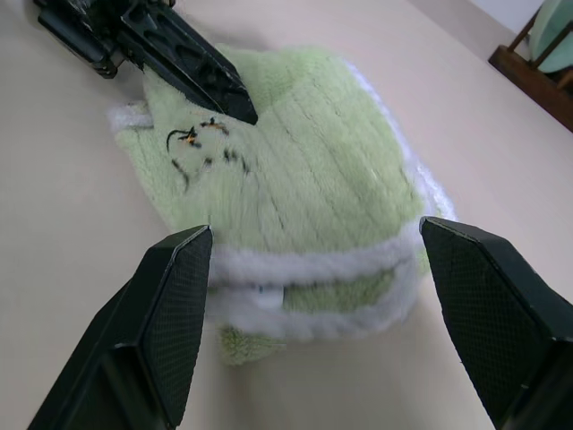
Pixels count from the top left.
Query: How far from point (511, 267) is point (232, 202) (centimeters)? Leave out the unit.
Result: 8.4
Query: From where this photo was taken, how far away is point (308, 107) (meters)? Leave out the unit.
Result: 0.147
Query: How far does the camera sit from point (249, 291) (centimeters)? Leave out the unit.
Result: 11.0
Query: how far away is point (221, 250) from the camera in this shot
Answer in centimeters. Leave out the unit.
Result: 10.8
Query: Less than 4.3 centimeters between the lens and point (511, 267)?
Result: no
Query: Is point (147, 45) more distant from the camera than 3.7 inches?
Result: yes
